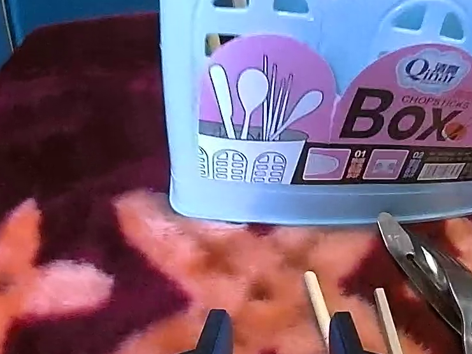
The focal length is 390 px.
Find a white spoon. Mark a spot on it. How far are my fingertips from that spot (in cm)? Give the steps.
Where the fingertips would meet: at (285, 325), depth ≈ 13.1 cm
White spoon: at (310, 102), depth ≈ 14.0 cm
Forward = object depth − fingertip depth = 14.0 − 13.1 = 0.9 cm
Right of the fingertips ≈ 0.9 cm
Down from the fingertips ≈ -8.0 cm
Total distance = √(forward² + right² + down²) = √(0.9² + 0.9² + (-8.0)²) = 8.1 cm
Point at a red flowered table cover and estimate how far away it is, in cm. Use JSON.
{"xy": [41, 277], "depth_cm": 14.7}
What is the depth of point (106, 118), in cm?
22.9
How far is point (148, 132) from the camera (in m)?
0.224
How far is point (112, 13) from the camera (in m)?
0.582
